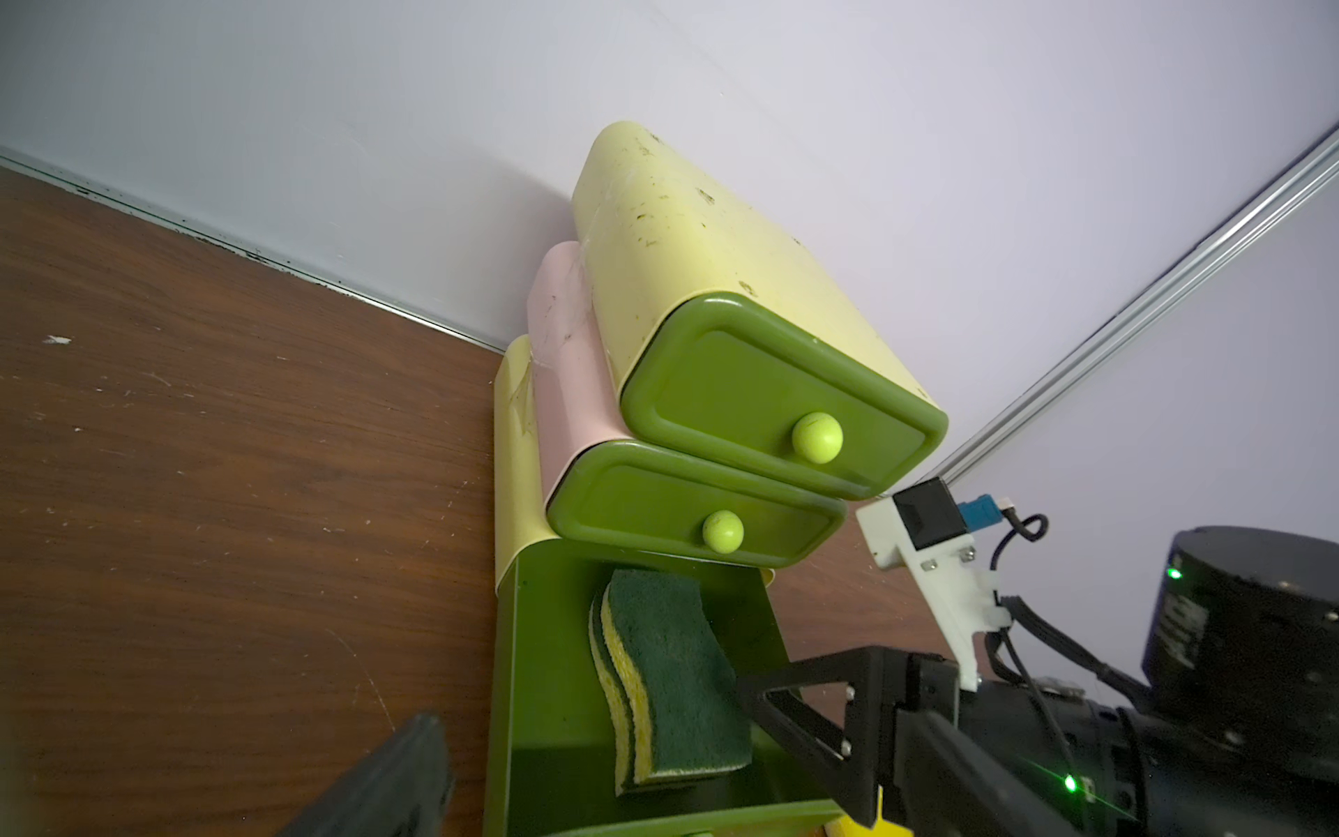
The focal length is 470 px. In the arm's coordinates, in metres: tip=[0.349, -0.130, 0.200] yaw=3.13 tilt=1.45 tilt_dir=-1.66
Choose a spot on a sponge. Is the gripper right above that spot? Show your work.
Sponge: at (674, 674)
Going straight down, the gripper lands: below the image
Gap right in the image ≈ 0.089 m
Gap up in the image ≈ 0.103 m
Image right, in the arm's axes = (cos(yaw), sin(yaw)) = (cos(3.13), sin(3.13)) = (-1.000, 0.012)
Image up, in the arm's axes = (-sin(yaw), cos(yaw)) = (-0.012, -1.000)
Move = gap right · image right + gap up · image up = 0.089 · (-1.000, 0.012) + 0.103 · (-0.012, -1.000) = (-0.090, -0.102) m
Target = tip + move = (0.349, -0.130) + (-0.090, -0.102) = (0.259, -0.232) m
Distance to move = √((-0.090)² + (-0.102)²) = 0.136 m
Lined up (within 0.02 m)? 0.136 ≥ 0.02, so no
